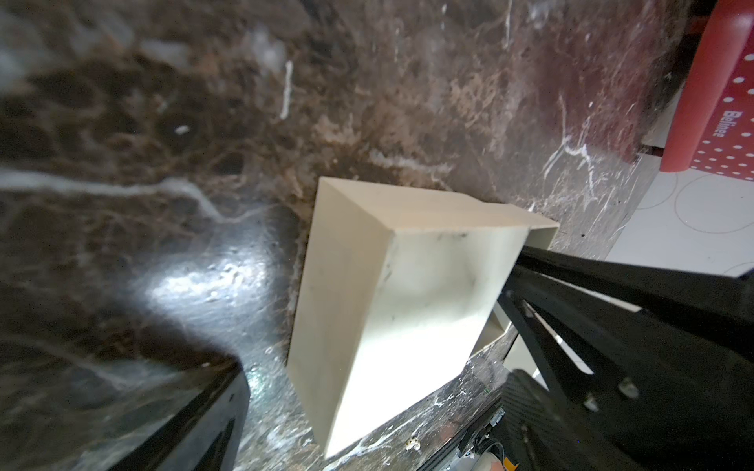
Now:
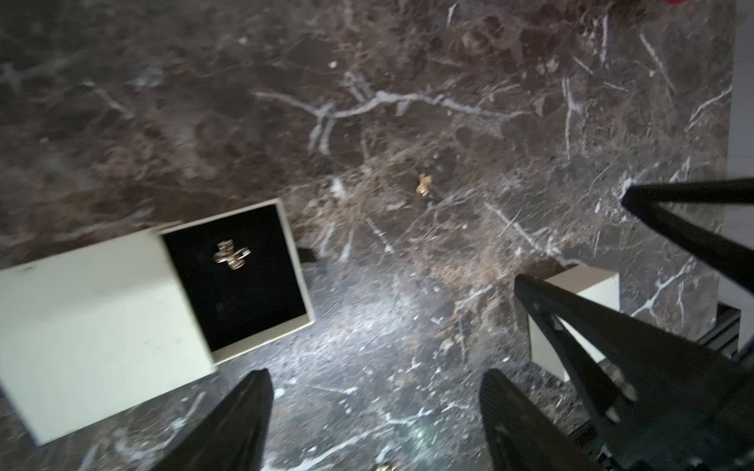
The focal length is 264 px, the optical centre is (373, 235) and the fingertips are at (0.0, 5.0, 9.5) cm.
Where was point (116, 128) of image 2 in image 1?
[491, 51]
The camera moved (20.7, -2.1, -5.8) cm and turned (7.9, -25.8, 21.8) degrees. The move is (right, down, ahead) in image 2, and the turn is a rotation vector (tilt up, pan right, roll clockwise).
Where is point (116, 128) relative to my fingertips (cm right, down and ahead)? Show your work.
Same point in image 1: (491, 51)
Lens distortion: small
With the camera's turn undone = (491, 51) rotated by (-7.9, 25.8, -21.8) degrees = (554, 0)
Disparity in x = 554 - 116 = 438 px
Pixels from centre = 554 - 373 = 181 px
Depth = (focal length * move right - pixels from centre * move ahead) / disparity = (264 * 20.7 - 181 * (-5.8)) / 438 = (5464.8 - (-1049.8)) / 438 = 6514.6 / 438 = 14.9 cm
Right of the camera: about -14.6 cm
Down from the camera: about -5.7 cm
From the fingertips = (right, down, depth) - fingertips = (-14.6, -5.7, 14.9) - (0.0, 5.0, 9.5) = (-14.6, -10.7, 5.4) cm
Between the fingers? no
